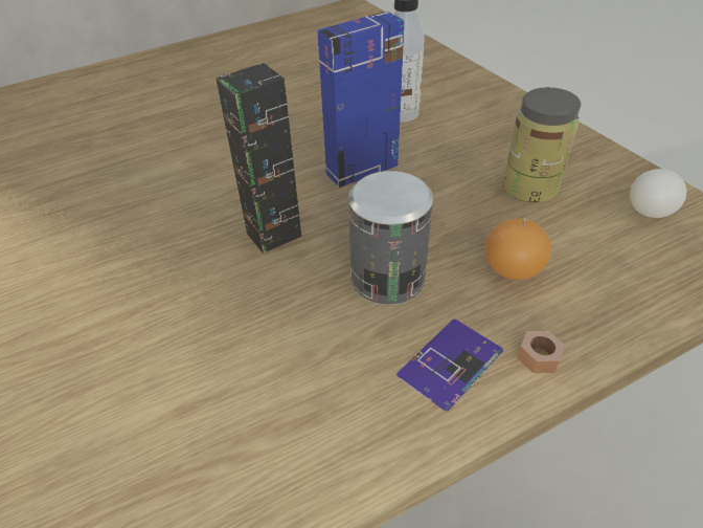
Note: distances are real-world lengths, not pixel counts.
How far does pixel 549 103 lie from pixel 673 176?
0.148 metres

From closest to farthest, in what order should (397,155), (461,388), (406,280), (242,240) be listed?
(461,388) < (406,280) < (242,240) < (397,155)

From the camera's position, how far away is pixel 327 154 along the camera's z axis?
67.3 cm

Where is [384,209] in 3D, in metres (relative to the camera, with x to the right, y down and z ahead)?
(0.028, -0.047, 0.476)

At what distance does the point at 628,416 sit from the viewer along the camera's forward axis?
3.806 feet

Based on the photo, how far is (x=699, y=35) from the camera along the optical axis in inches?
95.53

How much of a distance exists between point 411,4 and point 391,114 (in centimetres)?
15.0

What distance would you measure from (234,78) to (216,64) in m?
0.504

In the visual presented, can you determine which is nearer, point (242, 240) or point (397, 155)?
point (242, 240)

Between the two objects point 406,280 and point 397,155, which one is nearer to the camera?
point 406,280

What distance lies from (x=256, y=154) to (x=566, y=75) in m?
2.021

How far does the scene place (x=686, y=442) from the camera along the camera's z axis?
3.671 feet

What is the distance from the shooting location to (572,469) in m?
1.080

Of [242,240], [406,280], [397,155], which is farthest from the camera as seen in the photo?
[397,155]

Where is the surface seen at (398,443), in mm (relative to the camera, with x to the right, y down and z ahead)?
(36, 141, 441)

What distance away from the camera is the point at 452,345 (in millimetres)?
508

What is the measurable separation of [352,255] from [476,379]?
15.7 cm

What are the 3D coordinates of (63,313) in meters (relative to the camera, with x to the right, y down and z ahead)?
(-0.290, 0.050, 0.543)

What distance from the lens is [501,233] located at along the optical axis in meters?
0.540

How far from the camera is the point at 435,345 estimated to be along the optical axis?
508 mm

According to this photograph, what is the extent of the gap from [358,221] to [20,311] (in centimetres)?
35.9

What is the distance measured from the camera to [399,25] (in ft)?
1.919
